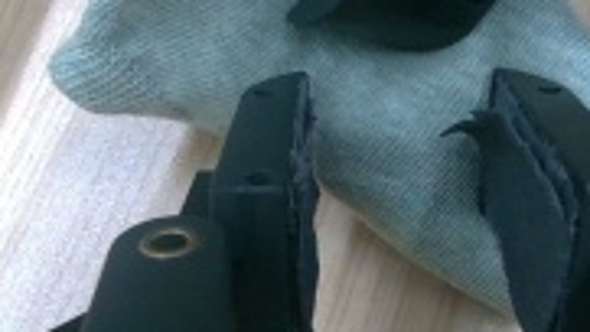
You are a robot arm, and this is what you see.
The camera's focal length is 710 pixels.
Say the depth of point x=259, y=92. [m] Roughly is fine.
0.09 m
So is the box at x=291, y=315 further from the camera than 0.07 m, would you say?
box not visible
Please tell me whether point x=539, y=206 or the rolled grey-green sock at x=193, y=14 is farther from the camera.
the rolled grey-green sock at x=193, y=14
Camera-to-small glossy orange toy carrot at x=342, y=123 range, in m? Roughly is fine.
not in view
